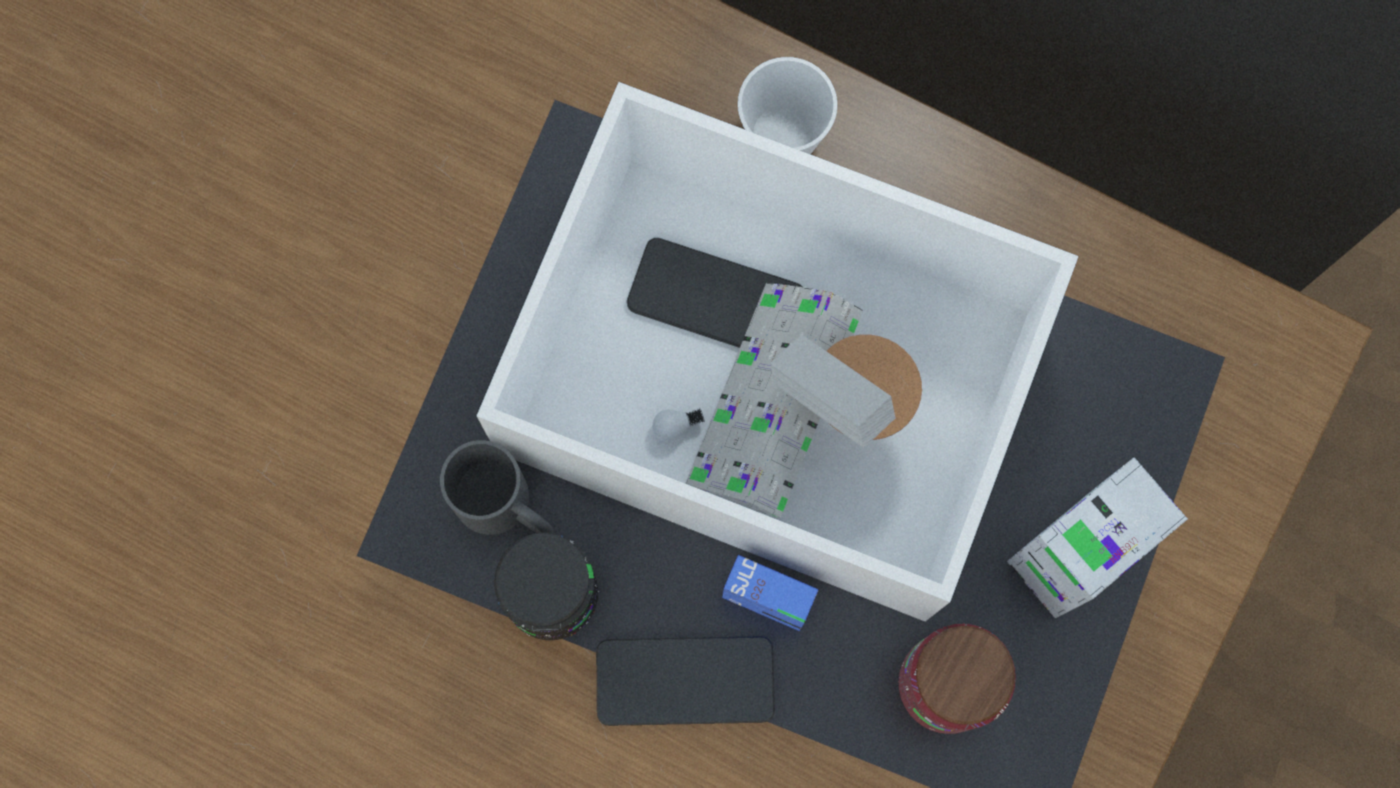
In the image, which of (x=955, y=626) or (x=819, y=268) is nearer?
(x=955, y=626)

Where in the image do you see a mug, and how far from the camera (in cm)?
(488, 489), 178.5 cm

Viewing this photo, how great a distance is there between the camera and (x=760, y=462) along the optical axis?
1695 mm

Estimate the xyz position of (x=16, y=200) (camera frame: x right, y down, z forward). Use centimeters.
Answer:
(-61.2, -17.3, 183.9)

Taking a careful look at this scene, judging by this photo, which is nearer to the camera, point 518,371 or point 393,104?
point 518,371

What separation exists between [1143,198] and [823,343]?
78.4 cm

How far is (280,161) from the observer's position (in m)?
1.848

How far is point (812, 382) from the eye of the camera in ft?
5.423

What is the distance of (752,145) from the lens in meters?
1.675

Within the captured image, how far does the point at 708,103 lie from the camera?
1.861 m

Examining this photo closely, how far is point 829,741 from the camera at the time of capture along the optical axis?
1748mm

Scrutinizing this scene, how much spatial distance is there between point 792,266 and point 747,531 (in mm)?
282

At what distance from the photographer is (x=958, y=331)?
5.960 feet

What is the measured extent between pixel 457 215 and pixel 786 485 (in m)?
0.394

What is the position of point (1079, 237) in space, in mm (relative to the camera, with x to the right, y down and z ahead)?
(340, -140, 1838)

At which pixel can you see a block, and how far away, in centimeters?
(833, 391), 164.4 centimeters

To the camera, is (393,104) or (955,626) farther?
(393,104)

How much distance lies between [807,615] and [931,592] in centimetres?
19.1

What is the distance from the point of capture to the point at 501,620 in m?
1.767
